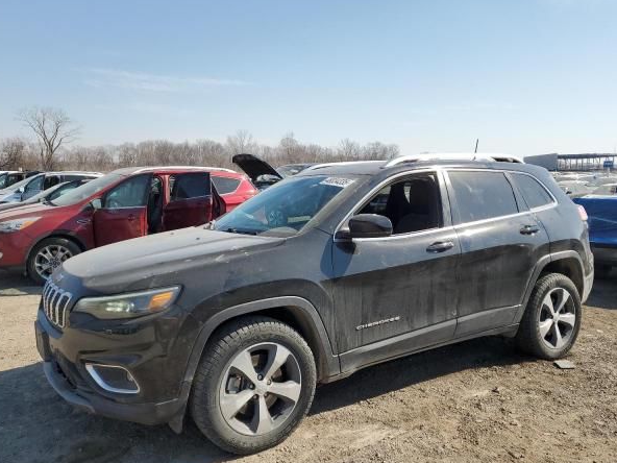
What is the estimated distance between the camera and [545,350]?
4361 mm

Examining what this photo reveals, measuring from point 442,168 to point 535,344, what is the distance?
5.83 ft

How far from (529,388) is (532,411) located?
0.40 m

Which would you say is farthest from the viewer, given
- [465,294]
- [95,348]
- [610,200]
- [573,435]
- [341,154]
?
[341,154]

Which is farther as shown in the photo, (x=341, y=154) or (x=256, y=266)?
(x=341, y=154)

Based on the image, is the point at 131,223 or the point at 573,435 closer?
the point at 573,435

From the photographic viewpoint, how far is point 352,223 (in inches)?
127

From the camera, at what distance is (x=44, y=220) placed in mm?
7222

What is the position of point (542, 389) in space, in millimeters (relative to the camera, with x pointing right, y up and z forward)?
(1847, -1247, 3874)

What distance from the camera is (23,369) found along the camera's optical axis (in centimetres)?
425

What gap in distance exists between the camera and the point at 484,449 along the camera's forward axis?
3024mm

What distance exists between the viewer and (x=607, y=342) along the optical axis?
4.93 metres

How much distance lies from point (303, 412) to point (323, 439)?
0.78 feet

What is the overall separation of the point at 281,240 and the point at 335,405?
1.36m

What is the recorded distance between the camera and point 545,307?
4.36 m

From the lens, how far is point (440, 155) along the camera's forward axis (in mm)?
4138

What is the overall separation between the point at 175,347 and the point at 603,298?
6.16 metres

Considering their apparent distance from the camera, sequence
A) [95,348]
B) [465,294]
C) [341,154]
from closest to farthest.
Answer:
[95,348] < [465,294] < [341,154]

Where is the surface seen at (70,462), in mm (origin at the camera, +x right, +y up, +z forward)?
(-1430, -1386, 2909)

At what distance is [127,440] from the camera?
314 centimetres

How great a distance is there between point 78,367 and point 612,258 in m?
6.93

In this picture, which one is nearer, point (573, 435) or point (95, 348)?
point (95, 348)

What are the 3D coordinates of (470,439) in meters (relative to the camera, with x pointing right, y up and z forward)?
(1.04, -1.34, 3.15)
